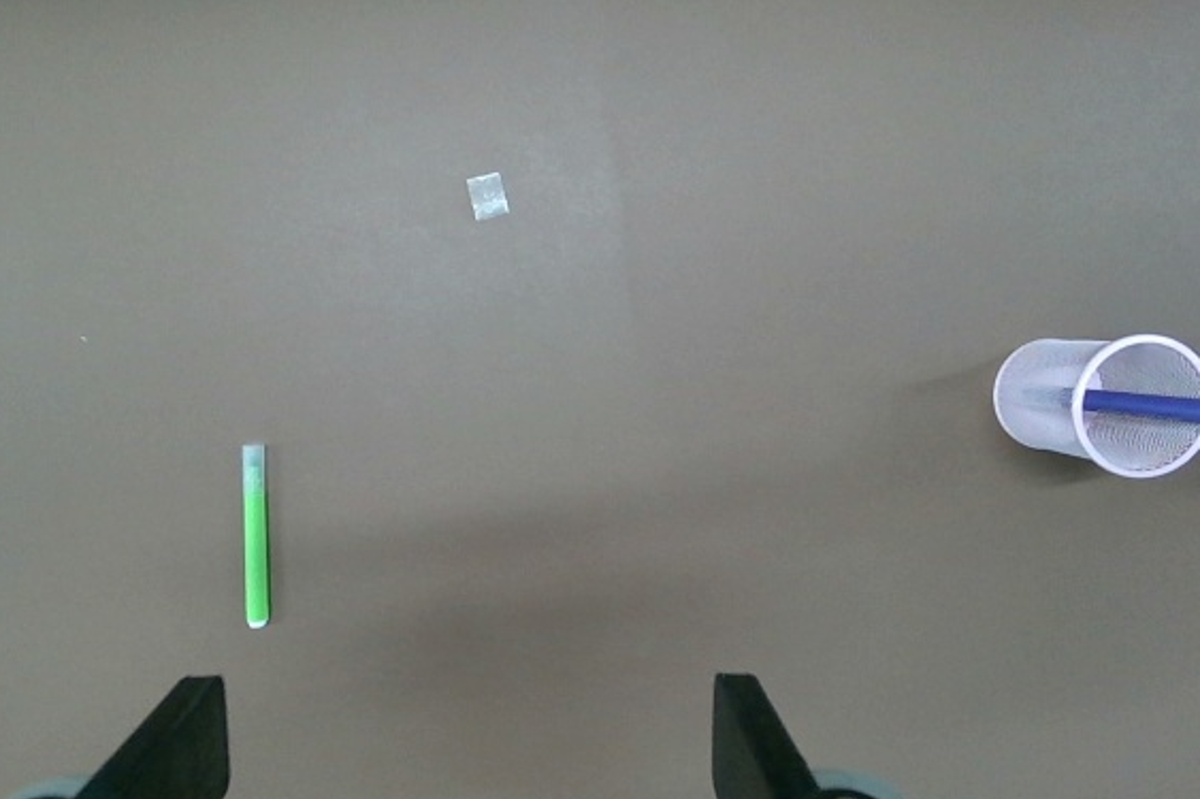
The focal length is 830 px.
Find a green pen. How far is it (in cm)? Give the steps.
Pixel: (256, 537)
Endpoints: (254, 444), (258, 627)
Span in pixels = √((258 - 254)² + (627 - 444)²) = 183 px
Physical span ≈ 13.2 cm
Depth = focal length × physical span / span in pixels = 830 × 13.2 / 183 = 59.9 cm
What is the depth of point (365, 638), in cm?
59.9
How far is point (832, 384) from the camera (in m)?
0.596
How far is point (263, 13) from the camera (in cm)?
57.0
